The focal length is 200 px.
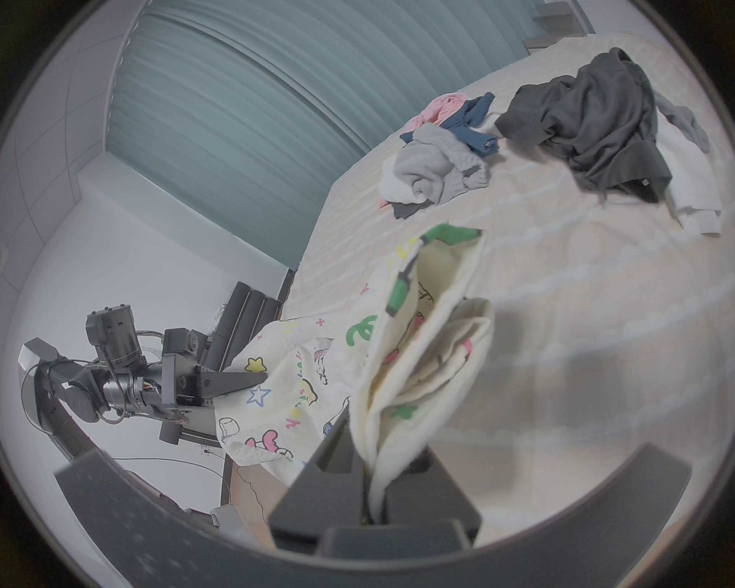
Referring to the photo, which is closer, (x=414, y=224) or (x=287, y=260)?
(x=414, y=224)

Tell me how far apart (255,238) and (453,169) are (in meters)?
2.171

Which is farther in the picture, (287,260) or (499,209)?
(287,260)

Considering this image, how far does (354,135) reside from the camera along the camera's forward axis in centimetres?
113.8

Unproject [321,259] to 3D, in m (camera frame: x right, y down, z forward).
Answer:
(-0.161, -0.121, 0.678)

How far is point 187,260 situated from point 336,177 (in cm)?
163.7

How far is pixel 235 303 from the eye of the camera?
1.760 m

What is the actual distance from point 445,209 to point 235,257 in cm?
218.3

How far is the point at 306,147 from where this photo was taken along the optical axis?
1.246 m

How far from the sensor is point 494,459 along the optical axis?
13.3cm

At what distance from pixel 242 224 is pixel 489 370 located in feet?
7.560

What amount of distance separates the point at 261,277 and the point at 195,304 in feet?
2.472

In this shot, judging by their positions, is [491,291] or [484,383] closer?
[484,383]

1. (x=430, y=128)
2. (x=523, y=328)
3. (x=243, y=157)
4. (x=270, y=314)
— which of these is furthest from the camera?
(x=270, y=314)

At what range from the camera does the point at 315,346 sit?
0.586ft

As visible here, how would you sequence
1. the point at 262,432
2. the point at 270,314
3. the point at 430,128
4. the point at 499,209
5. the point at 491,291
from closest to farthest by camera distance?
the point at 262,432 < the point at 491,291 < the point at 499,209 < the point at 430,128 < the point at 270,314

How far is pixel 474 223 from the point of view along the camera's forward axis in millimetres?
282

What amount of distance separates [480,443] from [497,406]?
0.134 feet

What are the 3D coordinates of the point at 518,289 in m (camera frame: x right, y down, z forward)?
(0.174, -0.006, 0.194)

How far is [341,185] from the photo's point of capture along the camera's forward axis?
41.55 inches

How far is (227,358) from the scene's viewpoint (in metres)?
1.532

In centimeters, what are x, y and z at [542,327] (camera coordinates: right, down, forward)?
(17.7, 3.3, 15.8)

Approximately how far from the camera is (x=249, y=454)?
0.430 feet
